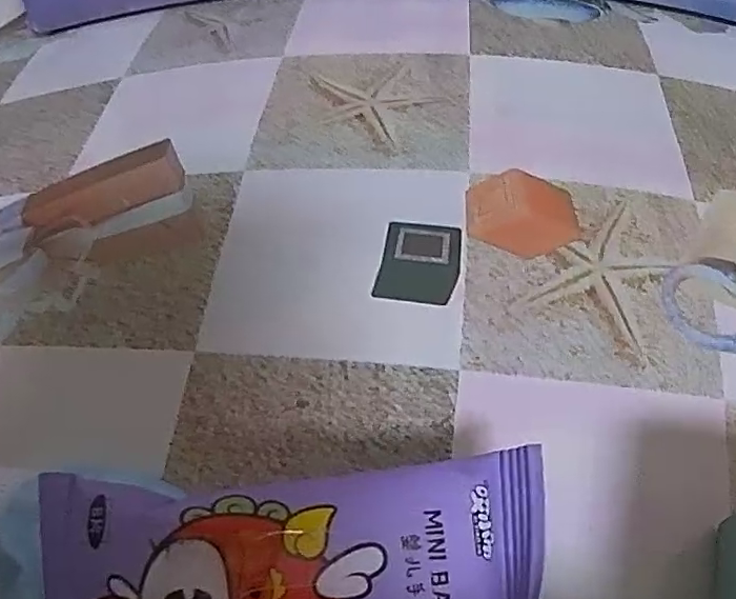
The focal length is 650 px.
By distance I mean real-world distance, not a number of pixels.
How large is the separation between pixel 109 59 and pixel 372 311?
0.18 metres

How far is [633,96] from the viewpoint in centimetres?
19.9

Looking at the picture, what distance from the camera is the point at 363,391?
14.9 cm

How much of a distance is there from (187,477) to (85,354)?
0.165ft

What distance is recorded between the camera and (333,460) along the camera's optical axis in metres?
0.14

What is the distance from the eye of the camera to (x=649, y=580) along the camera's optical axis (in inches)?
4.64

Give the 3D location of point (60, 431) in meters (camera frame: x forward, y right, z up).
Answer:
(0.152, -0.080, -0.032)

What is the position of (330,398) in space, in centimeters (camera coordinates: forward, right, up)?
(14.9, -0.9, -2.3)

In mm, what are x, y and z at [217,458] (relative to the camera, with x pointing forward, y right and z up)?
(143, -35, -36)

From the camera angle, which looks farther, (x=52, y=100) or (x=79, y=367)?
(x=52, y=100)

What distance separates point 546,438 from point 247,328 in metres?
0.08

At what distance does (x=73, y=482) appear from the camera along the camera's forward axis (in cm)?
10.6

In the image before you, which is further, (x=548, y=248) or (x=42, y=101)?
(x=42, y=101)

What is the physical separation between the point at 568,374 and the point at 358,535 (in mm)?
68

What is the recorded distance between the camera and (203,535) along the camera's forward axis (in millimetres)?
100

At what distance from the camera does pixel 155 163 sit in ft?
0.67

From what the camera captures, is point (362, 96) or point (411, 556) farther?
point (362, 96)

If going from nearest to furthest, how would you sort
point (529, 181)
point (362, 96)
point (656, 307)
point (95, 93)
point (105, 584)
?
1. point (105, 584)
2. point (656, 307)
3. point (529, 181)
4. point (362, 96)
5. point (95, 93)

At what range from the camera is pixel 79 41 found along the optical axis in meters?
0.27

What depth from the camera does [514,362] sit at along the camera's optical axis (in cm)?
14.9

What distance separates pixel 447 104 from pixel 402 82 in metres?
0.02

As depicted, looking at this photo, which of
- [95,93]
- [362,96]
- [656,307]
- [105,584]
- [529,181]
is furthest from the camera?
[95,93]
